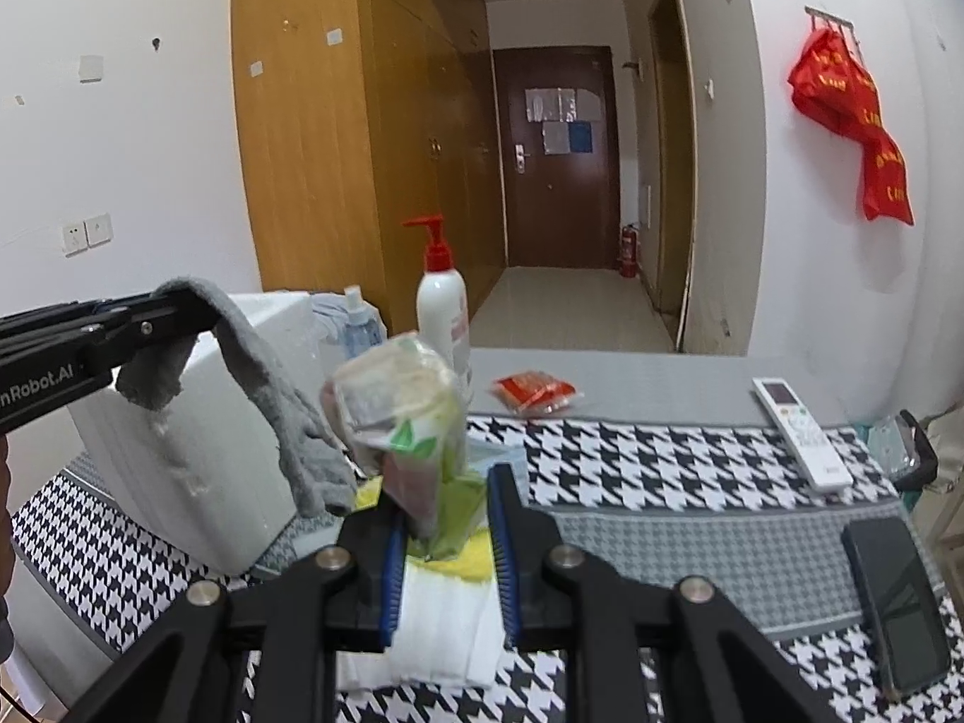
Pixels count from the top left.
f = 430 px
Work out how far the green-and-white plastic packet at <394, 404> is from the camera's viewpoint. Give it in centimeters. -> 8.3 cm.
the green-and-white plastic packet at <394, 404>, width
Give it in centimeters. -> 2.2 cm.
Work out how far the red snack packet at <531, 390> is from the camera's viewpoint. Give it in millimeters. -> 433 mm.
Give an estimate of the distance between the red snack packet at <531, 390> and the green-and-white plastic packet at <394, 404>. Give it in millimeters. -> 363 mm.
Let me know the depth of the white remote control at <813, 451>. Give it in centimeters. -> 28.6 cm.
